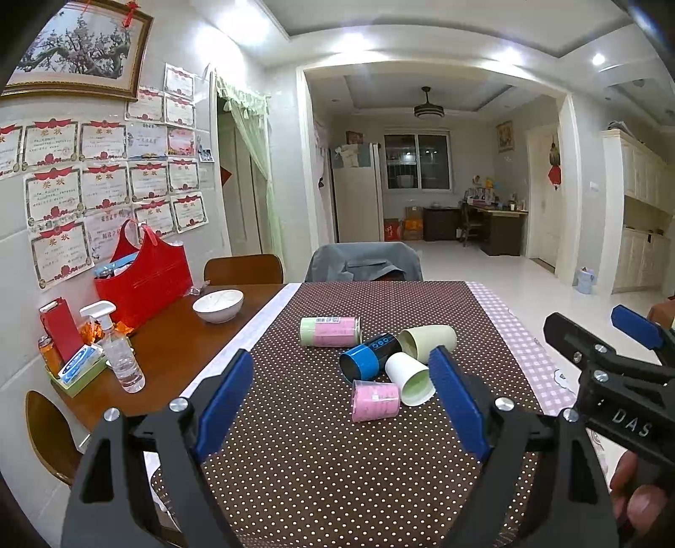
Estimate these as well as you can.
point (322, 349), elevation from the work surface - 0.0 centimetres
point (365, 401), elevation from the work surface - 5.3 centimetres
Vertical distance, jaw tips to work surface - 25.4 centimetres
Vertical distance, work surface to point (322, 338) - 3.7 centimetres
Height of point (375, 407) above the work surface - 4.3 centimetres
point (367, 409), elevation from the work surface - 4.3 centimetres
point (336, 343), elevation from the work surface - 2.4 centimetres
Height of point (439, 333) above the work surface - 6.5 centimetres
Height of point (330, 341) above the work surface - 3.1 centimetres
